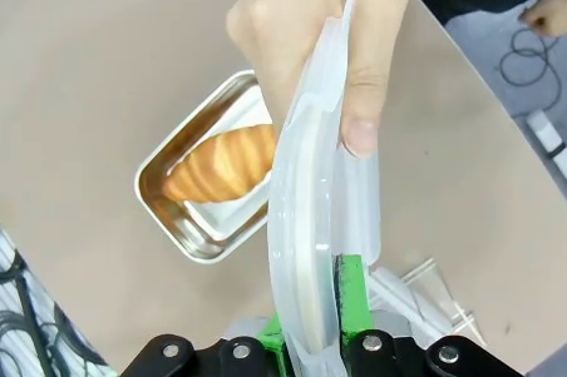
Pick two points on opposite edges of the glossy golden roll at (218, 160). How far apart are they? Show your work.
Real size ≈ 6.6 cm
Opposite edges: (212, 136), (228, 199)
Apparent size = √((228 - 212)² + (199 - 136)²) = 65 px
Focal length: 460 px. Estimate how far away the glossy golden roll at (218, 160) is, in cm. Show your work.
Depth = focal length · real size / apparent size = 460 · 6.6 / 65 = 46.7 cm
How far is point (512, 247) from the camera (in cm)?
49.4
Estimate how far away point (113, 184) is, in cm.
50.1
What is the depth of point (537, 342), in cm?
51.4
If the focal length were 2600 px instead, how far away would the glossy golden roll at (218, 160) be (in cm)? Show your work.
Depth = focal length · real size / apparent size = 2600 · 6.6 / 65 = 264.0 cm
